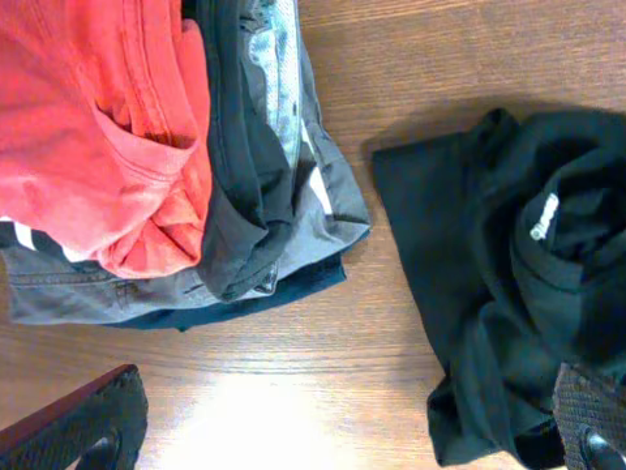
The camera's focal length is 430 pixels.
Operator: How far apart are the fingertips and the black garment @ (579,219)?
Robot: about 0.240 meters
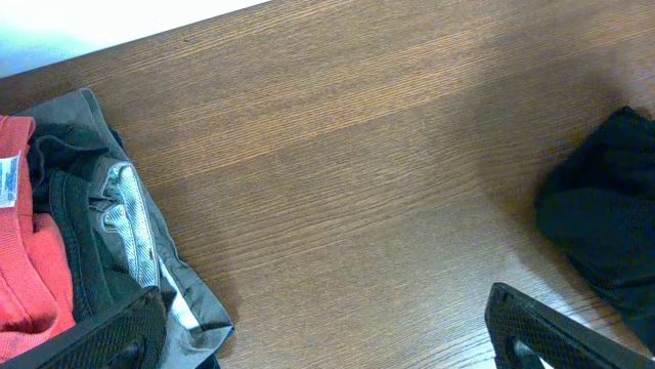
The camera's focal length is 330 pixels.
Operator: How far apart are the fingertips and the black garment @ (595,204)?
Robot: about 0.314 meters
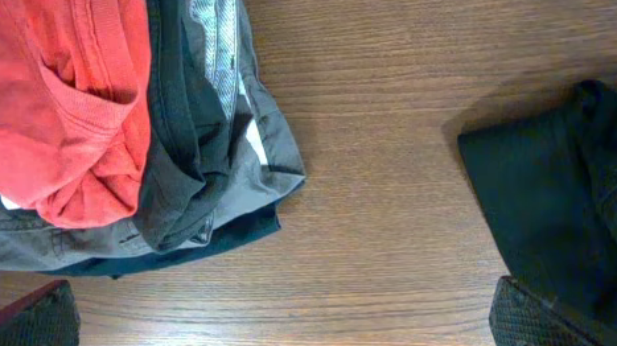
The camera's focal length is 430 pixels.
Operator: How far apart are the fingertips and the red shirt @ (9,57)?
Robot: about 0.242 meters
